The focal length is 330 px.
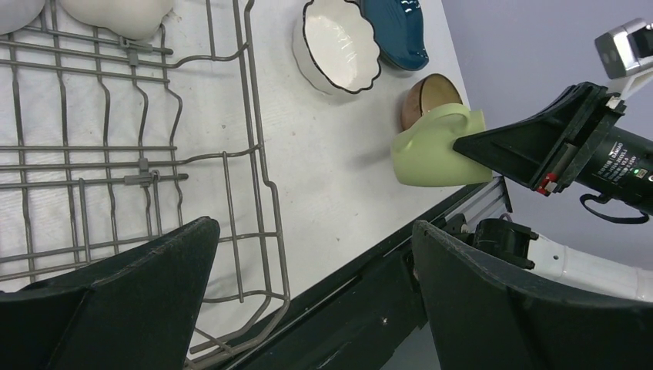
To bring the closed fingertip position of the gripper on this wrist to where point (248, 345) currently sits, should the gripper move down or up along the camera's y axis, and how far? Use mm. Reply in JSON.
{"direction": "down", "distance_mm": 114}

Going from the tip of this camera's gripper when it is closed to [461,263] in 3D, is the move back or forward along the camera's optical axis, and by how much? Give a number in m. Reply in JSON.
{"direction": "back", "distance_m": 0.055}

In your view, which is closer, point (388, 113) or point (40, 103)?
point (40, 103)

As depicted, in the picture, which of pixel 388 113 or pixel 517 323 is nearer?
pixel 517 323

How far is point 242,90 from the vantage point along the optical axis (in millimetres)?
396

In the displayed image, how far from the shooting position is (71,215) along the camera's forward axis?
279mm

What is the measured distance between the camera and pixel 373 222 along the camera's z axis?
512 millimetres

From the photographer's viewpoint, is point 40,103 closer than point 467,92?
Yes

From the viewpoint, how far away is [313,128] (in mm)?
457

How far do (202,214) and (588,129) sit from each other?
36.9cm

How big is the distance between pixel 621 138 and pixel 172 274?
35.1 cm

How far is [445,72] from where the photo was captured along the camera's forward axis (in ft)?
2.240

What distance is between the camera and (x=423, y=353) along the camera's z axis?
0.551 m

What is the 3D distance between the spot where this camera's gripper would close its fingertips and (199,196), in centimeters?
24.0

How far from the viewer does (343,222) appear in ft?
1.556

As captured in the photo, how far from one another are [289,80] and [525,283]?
0.409 metres

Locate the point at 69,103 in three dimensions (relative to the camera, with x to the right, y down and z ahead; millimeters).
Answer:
(-225, -75, 290)

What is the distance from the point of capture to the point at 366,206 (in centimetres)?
50.4

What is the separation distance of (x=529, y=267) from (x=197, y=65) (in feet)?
1.646

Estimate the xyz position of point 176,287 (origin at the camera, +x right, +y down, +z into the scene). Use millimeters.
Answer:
(-50, 33, 111)

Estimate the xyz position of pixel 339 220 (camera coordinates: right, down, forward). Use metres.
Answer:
(0.021, 0.043, 0.469)

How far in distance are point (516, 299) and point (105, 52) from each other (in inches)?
14.85

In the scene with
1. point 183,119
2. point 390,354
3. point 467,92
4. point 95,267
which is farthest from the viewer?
point 467,92

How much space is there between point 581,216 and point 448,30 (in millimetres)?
482

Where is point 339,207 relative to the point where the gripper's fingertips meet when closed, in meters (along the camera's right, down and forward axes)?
(0.026, 0.009, 0.322)

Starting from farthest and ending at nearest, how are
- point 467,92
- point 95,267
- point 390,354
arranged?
point 467,92
point 390,354
point 95,267

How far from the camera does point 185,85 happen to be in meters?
0.355
